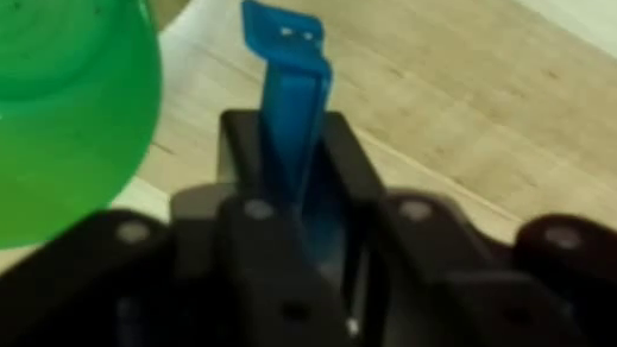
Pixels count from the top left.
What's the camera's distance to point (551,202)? 26.2 cm
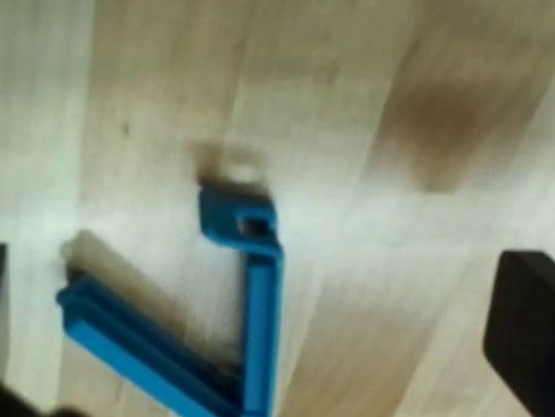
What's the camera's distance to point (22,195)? 16.6 cm
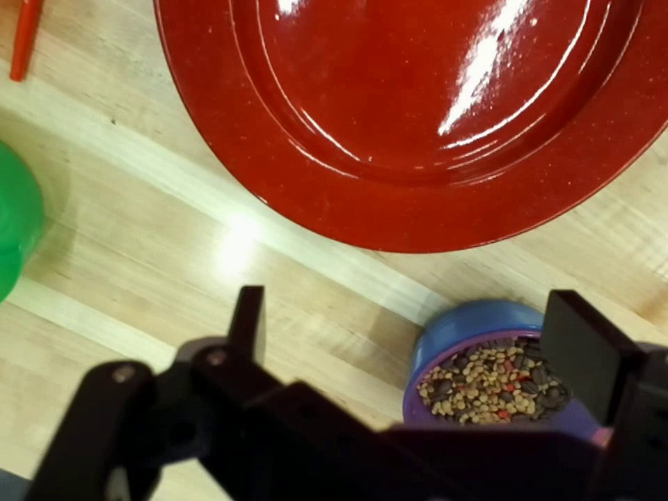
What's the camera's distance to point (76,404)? 9.4 cm
